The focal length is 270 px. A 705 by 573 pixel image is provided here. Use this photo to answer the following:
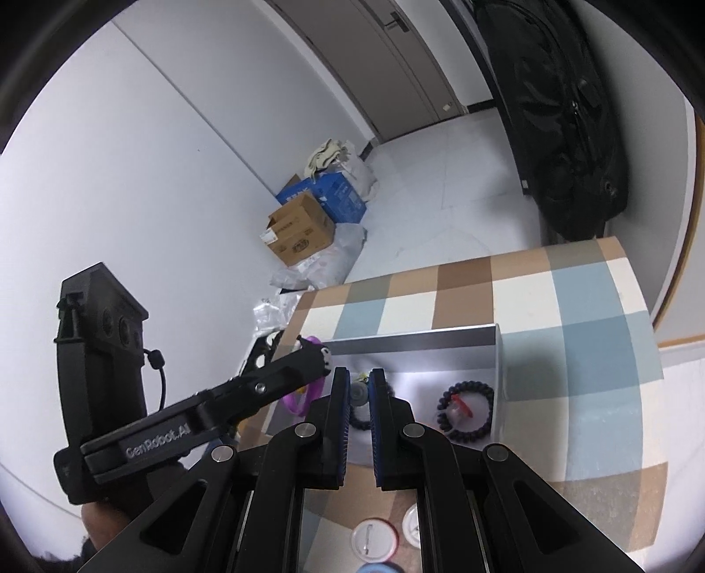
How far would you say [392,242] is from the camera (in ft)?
3.830

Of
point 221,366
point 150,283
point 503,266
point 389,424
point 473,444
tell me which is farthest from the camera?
point 221,366

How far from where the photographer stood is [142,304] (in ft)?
2.466

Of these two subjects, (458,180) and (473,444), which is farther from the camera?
(458,180)

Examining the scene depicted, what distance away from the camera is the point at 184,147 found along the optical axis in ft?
2.856

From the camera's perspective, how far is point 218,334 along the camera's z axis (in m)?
1.009

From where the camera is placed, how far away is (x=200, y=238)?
3.156 feet

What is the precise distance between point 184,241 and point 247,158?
583 mm

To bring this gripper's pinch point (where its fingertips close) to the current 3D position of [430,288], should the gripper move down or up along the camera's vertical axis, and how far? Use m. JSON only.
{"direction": "up", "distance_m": 0.056}

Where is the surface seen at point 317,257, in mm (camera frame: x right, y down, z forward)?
(-185, -212, 1158)

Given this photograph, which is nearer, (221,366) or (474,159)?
(221,366)

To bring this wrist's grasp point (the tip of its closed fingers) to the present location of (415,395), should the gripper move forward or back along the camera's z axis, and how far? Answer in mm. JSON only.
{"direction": "forward", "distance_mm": 98}

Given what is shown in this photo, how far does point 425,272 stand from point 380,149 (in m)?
2.327

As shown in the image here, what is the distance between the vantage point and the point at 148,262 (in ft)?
2.540

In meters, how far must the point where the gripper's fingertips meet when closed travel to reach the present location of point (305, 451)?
0.062

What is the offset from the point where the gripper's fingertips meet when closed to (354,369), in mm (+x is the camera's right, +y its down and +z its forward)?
(-7, 28, 143)

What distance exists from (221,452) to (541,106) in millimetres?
428

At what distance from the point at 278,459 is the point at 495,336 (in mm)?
141

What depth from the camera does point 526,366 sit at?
0.608 feet

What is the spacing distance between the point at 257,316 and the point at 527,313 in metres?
1.087

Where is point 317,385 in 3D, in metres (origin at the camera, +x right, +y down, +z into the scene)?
(-0.025, 0.046, 0.153)

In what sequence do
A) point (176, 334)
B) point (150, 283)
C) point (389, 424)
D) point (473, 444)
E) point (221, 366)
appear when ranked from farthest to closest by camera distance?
point (221, 366), point (176, 334), point (150, 283), point (473, 444), point (389, 424)

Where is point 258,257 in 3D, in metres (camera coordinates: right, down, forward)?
(-0.478, -0.230, 1.207)

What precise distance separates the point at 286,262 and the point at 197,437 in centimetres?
121.3

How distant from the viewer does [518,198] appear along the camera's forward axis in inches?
35.43

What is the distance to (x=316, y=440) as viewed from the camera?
0.241 feet
